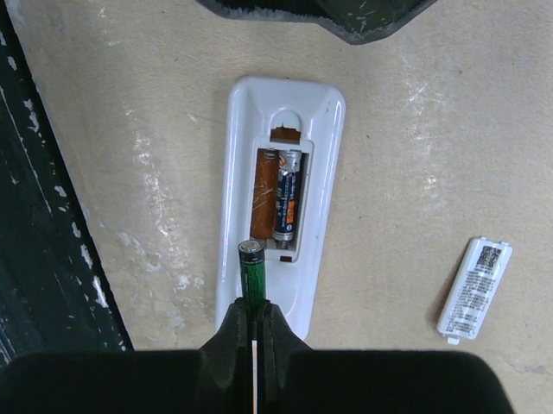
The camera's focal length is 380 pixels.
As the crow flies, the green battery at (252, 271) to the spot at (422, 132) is 10.8 cm.
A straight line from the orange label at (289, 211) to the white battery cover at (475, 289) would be 11.8 cm long.
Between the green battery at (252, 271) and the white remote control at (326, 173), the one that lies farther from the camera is the white remote control.
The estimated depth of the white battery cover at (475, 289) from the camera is 20.6 cm.
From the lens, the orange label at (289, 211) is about 16.6 cm away.
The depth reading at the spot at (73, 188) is 17.6 cm.
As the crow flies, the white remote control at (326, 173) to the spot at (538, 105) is 10.3 cm.
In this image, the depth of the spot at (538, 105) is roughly 17.3 cm.
